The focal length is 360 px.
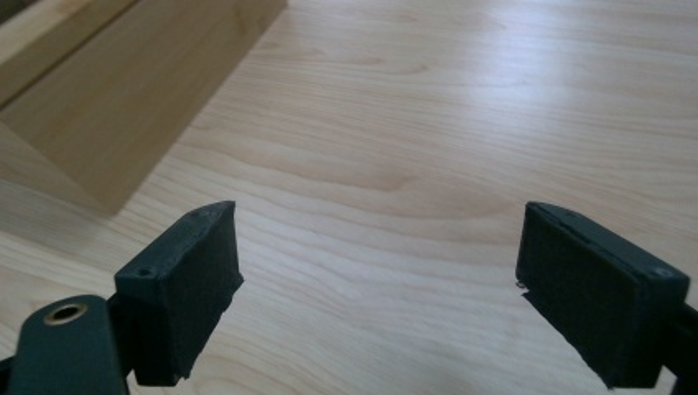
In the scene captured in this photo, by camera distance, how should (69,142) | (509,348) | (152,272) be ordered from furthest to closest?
1. (69,142)
2. (509,348)
3. (152,272)

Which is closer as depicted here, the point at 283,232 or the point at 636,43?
the point at 283,232

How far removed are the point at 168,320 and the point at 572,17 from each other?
0.325 meters

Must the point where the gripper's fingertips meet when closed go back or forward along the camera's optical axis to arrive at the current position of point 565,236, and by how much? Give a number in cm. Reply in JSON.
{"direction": "back", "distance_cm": 3.6}

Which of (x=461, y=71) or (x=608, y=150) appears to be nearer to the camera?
(x=608, y=150)

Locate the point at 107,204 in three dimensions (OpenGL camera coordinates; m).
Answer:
(-0.129, -0.004, -0.191)

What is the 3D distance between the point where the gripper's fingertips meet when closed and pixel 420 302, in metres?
0.065

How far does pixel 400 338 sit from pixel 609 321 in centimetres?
9.5

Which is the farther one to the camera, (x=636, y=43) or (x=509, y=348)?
(x=636, y=43)

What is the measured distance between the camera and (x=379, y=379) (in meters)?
0.142

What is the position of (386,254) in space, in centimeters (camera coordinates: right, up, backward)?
(1.8, -2.7, -17.2)

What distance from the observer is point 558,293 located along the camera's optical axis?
0.080m

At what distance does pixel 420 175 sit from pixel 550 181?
68 mm

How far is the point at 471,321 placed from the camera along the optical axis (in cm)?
15.2

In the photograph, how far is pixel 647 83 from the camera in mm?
221

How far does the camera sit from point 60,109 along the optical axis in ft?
0.517

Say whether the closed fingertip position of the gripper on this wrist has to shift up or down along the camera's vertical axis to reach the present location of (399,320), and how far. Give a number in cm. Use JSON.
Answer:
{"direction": "down", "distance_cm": 4.7}

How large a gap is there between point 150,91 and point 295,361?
16.4cm

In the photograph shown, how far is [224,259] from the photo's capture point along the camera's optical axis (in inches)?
3.34

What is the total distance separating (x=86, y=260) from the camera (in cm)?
18.2

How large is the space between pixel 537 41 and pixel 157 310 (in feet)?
0.939

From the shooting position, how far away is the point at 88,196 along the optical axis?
0.183m

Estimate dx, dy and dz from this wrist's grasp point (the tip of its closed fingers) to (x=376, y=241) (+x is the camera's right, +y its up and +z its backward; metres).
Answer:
(0.005, -0.015, -0.064)

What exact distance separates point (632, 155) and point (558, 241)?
0.160 m

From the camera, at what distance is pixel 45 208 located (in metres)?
0.204

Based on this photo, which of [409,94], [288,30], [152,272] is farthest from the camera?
[288,30]

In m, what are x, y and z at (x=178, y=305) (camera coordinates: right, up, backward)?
(-0.031, -0.020, -0.066)
